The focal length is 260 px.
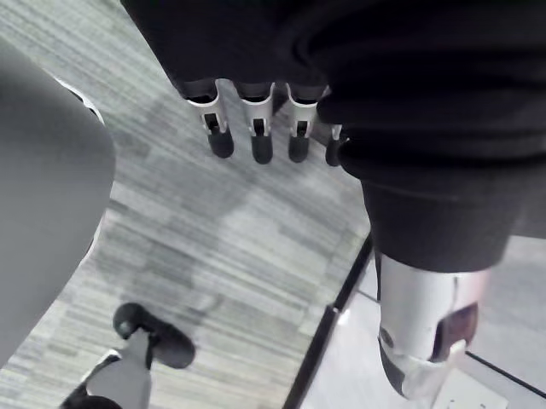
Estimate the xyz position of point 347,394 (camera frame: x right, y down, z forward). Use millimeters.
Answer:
(140, 388, 552)

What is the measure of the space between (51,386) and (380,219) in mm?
779

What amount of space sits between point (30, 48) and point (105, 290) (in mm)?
516

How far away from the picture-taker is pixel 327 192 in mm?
718

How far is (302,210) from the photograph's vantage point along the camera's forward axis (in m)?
0.693

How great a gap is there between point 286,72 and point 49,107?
12.1 cm

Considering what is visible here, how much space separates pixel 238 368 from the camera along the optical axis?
2.143 ft

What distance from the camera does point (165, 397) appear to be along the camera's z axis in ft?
1.949

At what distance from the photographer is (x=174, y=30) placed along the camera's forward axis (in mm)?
71

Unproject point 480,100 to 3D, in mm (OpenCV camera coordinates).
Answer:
(35, -20, 46)

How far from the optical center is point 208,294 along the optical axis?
623mm

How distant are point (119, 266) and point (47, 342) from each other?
0.204 meters

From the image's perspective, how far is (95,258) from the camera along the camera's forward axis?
0.550m

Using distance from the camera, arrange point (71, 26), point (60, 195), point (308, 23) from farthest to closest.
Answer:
point (71, 26)
point (60, 195)
point (308, 23)

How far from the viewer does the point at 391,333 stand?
9.0 centimetres

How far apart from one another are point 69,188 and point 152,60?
0.573m

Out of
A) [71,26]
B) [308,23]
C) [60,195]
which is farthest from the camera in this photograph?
[71,26]

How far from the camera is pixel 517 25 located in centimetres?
3.8

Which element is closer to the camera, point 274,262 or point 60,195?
point 60,195

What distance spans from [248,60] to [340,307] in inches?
27.75

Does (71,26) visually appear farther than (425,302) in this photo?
Yes

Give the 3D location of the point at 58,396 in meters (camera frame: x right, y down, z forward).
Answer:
(-0.476, 0.391, 0.537)
